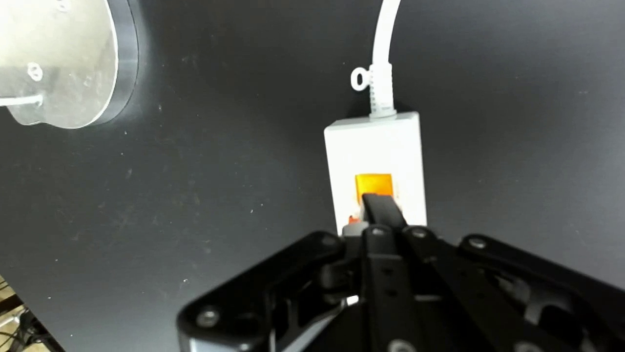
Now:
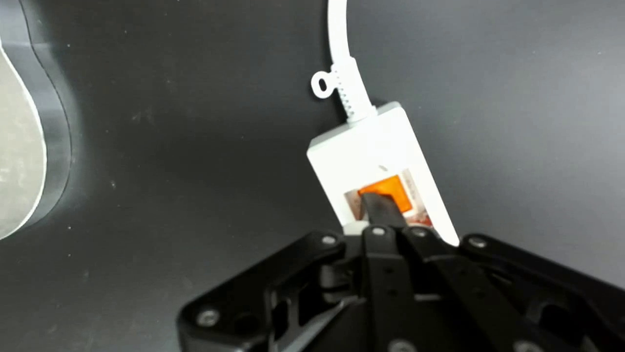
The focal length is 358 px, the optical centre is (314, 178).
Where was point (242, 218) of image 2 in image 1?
[246, 161]
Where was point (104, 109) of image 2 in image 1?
[164, 47]
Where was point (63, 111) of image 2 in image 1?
[136, 42]
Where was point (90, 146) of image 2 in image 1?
[150, 74]
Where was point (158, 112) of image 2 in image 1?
[201, 59]
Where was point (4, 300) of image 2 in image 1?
[75, 174]
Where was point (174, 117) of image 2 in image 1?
[212, 65]
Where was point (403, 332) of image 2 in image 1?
on the gripper
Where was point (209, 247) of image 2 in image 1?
[217, 176]
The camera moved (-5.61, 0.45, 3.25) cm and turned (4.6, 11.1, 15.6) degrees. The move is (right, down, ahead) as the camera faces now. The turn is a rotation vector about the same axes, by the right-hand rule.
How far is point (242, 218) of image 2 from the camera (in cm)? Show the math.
In image 1: (246, 161)
Lens distortion: small
Without the rotation = (246, 161) rotated by (-4.6, -11.1, -15.6) degrees = (173, 219)
Parallax in x = 173 − 242 = -69 px
Pixels from centre = 173 − 314 = -141 px
Depth = (focal length × move right − pixels from centre × move ahead) / parallax = (358 × (-5.61) − (-141) × 3.25) / (-69) = (-2008.38 − (-458.25)) / (-69) = -1550.13 / (-69) = 22.5 cm
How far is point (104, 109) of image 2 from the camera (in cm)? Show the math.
In image 1: (164, 47)
Lens distortion: small
Without the rotation = (164, 47) rotated by (-4.6, -11.1, -15.6) degrees = (49, 124)
Parallax in x = 49 − 104 = -55 px
Pixels from centre = 49 − 314 = -265 px
Depth = (focal length × move right − pixels from centre × move ahead) / parallax = (358 × (-5.61) − (-265) × 3.25) / (-55) = (-2008.38 − (-861.25)) / (-55) = -1147.13 / (-55) = 20.9 cm
